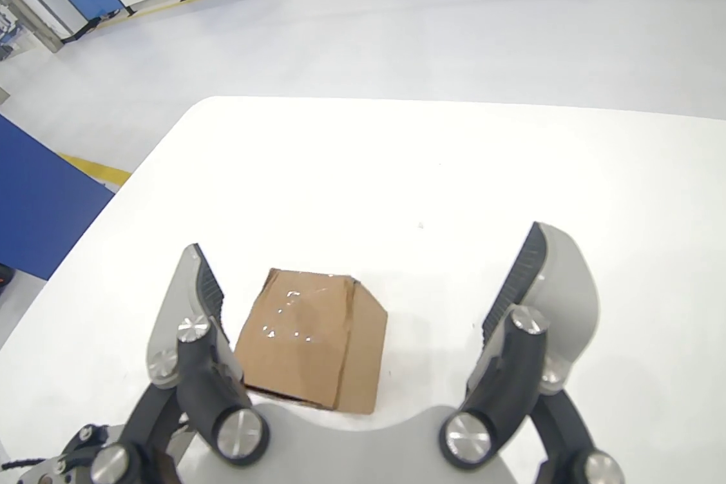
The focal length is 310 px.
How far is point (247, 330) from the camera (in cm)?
20.1
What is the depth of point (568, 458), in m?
0.066
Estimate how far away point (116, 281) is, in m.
0.398
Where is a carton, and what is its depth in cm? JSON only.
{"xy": [308, 345], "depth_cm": 19.0}
